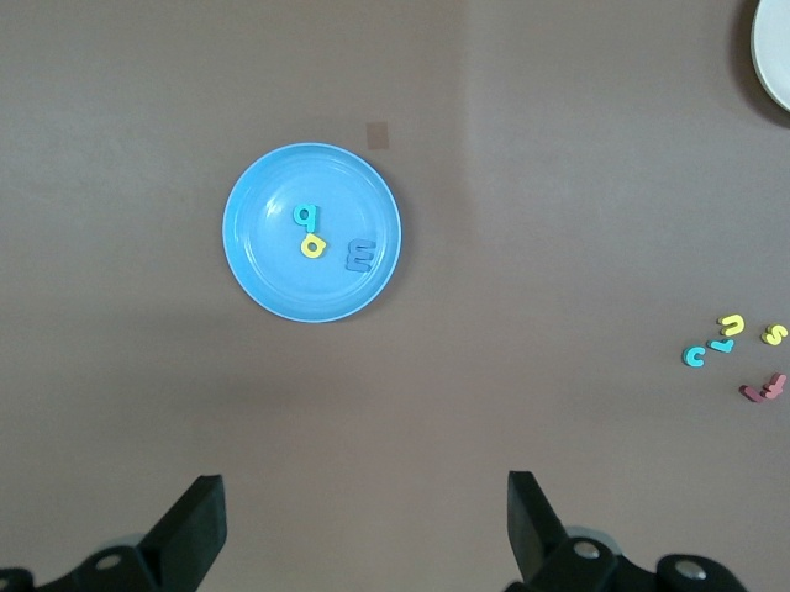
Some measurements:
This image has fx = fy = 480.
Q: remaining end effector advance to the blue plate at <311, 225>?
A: 38.9 cm.
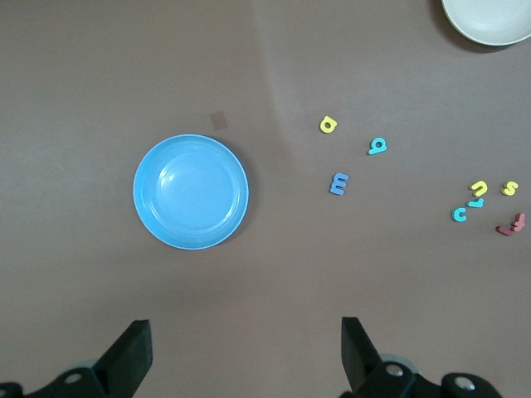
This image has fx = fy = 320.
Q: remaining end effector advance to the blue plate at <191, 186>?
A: 40.9 cm.
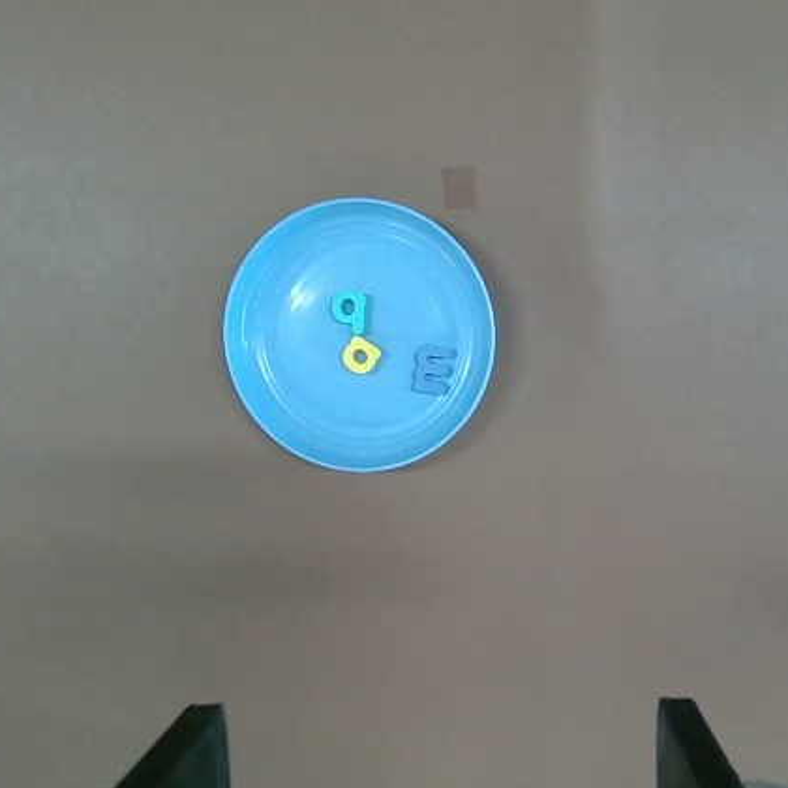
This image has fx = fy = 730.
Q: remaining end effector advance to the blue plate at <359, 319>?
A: 38.8 cm.
